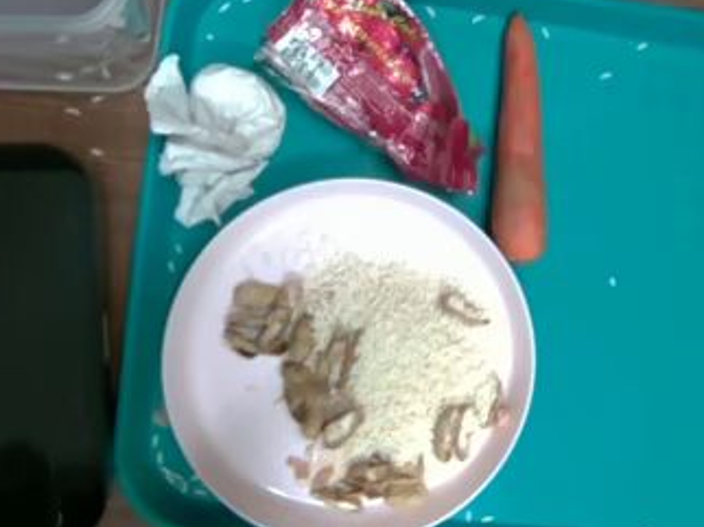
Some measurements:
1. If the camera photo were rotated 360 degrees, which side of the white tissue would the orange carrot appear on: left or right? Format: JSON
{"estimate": "right"}
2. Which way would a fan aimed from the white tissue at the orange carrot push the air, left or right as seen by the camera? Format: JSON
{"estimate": "right"}
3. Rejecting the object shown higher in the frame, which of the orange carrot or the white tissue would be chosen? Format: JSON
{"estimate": "the orange carrot"}
